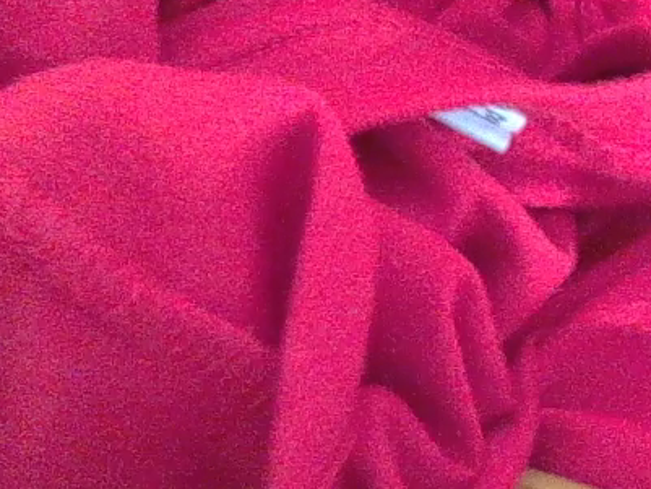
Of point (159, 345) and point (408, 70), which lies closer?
point (159, 345)

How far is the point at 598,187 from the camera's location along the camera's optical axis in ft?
0.305

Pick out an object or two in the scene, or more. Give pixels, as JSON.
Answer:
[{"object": "red t-shirt", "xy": [158, 281]}]

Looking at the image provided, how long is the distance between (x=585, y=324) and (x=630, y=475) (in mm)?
20

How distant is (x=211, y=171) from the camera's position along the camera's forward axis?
0.206 feet

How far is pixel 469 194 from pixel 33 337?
55 mm

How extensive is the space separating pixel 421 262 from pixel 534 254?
23 millimetres

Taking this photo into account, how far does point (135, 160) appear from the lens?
0.062 m

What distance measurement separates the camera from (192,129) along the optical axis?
6.3 centimetres

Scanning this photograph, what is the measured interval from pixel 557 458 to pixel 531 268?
0.026 m

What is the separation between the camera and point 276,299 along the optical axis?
0.065 meters

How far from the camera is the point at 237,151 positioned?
0.063m

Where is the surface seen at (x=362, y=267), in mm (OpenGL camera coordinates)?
(4, -2, -66)

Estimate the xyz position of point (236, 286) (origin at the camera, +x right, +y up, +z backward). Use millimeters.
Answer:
(-8, -4, -63)

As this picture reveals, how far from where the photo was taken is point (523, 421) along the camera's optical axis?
7.9cm

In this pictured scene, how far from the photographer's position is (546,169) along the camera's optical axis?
0.091 meters

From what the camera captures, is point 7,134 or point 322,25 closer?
point 7,134

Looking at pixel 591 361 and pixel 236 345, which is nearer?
pixel 236 345
